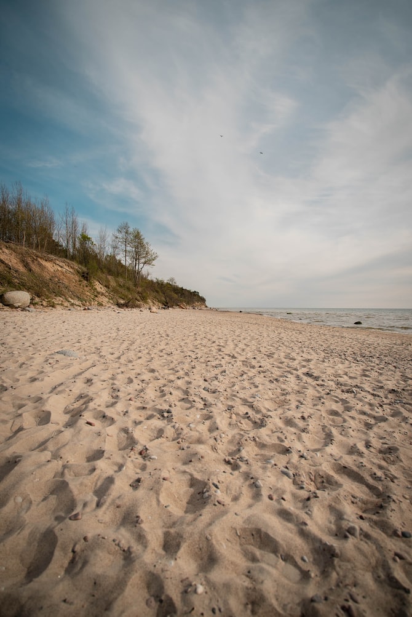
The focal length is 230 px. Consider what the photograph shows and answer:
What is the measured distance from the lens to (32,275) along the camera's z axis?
62.0 ft

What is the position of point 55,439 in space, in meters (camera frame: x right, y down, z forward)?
(-1.85, 1.61, 2.84)

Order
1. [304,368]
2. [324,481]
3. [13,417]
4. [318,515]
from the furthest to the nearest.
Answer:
[304,368] → [13,417] → [324,481] → [318,515]

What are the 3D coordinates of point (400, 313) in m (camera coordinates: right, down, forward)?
(49.92, 1.26, 59.31)

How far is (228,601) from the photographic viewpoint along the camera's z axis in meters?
1.43

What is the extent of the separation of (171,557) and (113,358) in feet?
16.3

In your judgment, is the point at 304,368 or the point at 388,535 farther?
the point at 304,368

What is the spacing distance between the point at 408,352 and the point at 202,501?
11.3 metres

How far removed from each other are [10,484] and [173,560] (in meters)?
1.70

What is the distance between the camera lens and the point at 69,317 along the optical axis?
13.6 metres

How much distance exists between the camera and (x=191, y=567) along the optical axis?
1.61 meters

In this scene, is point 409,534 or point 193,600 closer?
point 193,600

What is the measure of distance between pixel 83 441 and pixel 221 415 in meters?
1.95

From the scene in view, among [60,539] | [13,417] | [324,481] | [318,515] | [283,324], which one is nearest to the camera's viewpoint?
[60,539]

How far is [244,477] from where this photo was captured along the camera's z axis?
2475mm

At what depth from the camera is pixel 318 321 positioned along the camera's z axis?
98.8 ft

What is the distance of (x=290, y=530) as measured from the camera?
1926 millimetres

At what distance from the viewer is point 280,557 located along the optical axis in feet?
5.67

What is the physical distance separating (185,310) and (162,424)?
38.3 metres

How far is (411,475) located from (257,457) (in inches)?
67.8

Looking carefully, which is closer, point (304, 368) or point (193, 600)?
point (193, 600)

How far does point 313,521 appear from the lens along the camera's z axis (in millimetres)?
2016

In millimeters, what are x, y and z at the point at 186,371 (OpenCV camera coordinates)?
(-467, 1513, 5578)
